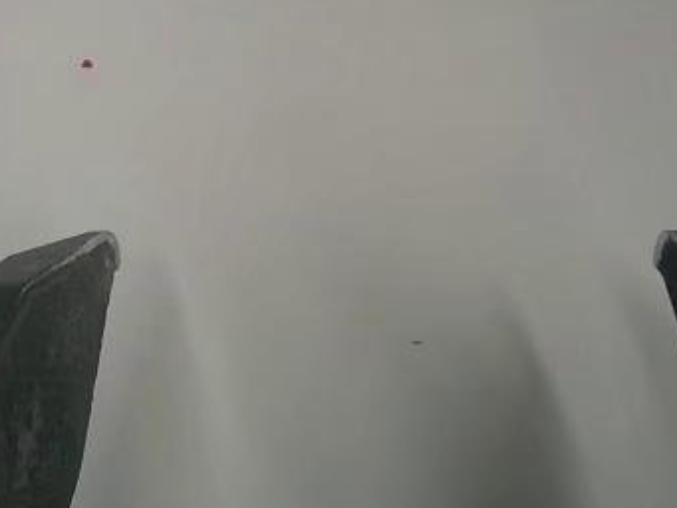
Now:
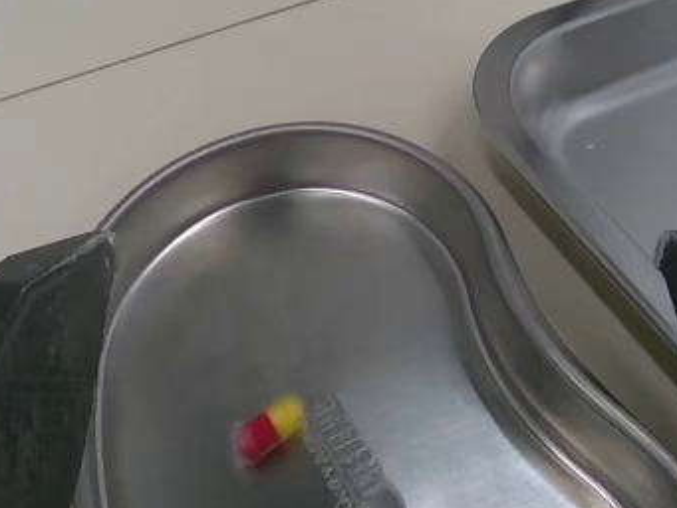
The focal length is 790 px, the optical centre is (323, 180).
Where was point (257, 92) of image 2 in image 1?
out of view
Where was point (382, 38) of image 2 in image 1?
out of view
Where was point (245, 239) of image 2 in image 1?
out of view
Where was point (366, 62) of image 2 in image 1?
out of view
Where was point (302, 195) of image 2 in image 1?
out of view
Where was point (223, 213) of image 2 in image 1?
out of view
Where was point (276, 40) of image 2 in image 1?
out of view
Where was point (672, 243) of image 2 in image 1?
on the gripper
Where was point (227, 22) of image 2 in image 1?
out of view
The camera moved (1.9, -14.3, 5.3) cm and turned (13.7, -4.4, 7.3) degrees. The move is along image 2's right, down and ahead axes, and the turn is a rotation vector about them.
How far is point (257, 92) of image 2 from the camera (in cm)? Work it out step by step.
Match in image 1: out of view, so can't triangulate
Depth ≈ 26.5 cm
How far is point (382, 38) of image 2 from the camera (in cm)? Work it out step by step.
Match in image 1: out of view, so can't triangulate
Depth ≈ 28.1 cm
